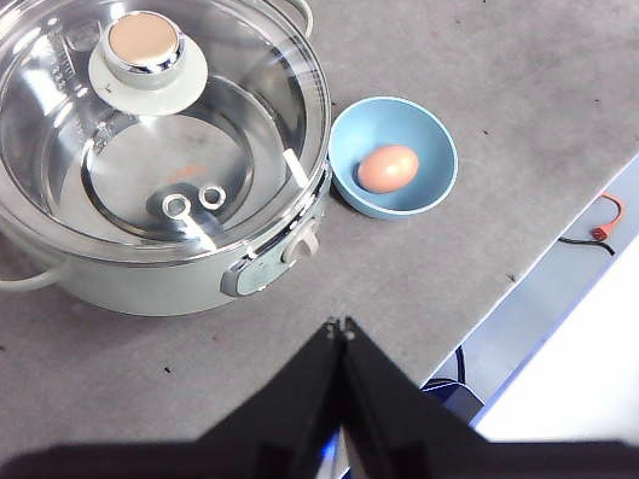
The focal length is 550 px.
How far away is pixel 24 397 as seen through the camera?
1.384 ft

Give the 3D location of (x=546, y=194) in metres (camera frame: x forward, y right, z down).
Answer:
(0.548, 0.230, -0.045)

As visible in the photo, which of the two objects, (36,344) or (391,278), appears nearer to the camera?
(36,344)

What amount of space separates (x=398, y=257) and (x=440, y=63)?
23.7cm

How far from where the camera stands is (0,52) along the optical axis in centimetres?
37.1

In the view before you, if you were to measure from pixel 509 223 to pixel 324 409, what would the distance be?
0.470 m

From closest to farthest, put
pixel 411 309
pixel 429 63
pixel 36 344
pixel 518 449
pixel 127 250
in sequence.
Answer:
pixel 518 449, pixel 127 250, pixel 36 344, pixel 411 309, pixel 429 63

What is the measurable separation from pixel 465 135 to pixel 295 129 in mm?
222

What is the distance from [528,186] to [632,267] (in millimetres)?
144

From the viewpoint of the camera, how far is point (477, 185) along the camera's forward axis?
0.543 m

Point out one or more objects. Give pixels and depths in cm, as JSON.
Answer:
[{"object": "egg", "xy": [387, 168], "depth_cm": 49.2}]

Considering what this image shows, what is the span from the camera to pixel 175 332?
0.454 meters

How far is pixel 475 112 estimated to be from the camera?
57.6 centimetres

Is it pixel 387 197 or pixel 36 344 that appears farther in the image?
pixel 387 197

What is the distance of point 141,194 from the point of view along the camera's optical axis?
446 millimetres

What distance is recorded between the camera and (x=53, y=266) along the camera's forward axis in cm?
34.3

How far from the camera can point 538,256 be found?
20.47 inches

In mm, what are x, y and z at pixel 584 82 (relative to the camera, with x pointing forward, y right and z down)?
(611, 300, -179)
